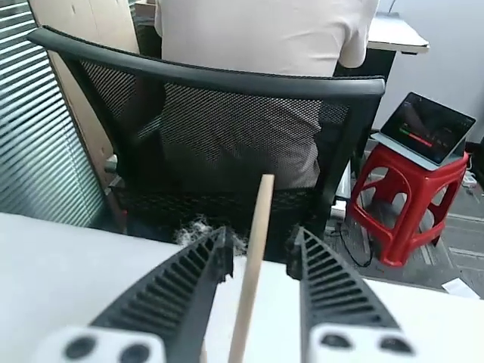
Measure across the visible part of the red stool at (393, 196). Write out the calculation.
Physical size ≈ 37.8 cm
Edge pixels: (357, 182), (445, 216)
Size in pixels = √((445 − 357)² + (216 − 182)²) = 94 px
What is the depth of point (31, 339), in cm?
32.4
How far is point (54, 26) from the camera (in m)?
0.914
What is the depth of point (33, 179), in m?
0.967
